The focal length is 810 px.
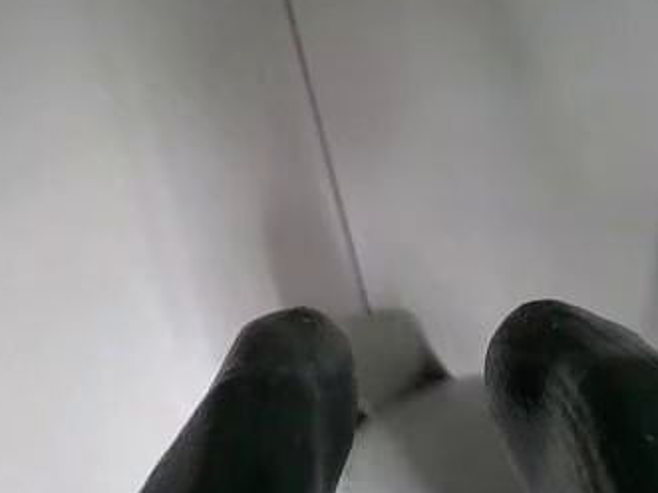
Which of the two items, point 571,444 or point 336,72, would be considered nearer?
point 571,444

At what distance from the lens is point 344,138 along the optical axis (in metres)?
0.606

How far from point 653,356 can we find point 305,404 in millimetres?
34

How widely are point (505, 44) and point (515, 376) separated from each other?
0.563 metres

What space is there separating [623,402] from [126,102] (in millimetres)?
579

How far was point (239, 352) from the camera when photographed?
8.5 cm

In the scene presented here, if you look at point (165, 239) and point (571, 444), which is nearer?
point (571, 444)

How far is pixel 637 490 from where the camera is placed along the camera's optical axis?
6.1cm

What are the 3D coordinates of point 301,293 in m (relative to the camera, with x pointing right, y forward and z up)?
(-0.020, 0.598, -0.035)

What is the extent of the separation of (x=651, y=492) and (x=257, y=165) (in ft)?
1.819

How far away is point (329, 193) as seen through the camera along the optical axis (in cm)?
60.3

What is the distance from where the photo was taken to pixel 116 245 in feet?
1.969

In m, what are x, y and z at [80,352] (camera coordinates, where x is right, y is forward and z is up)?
(-0.181, 0.595, -0.078)

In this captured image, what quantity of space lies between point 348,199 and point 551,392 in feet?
1.731

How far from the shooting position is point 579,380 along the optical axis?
7.4cm

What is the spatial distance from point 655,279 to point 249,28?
0.356 meters

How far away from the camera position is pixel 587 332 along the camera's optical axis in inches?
3.22

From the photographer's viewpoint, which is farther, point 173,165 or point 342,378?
point 173,165

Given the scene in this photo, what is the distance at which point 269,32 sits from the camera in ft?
2.006

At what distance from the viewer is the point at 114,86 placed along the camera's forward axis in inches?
24.00

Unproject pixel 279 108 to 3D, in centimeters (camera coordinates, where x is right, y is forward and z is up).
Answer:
(-3.6, 60.7, 10.1)
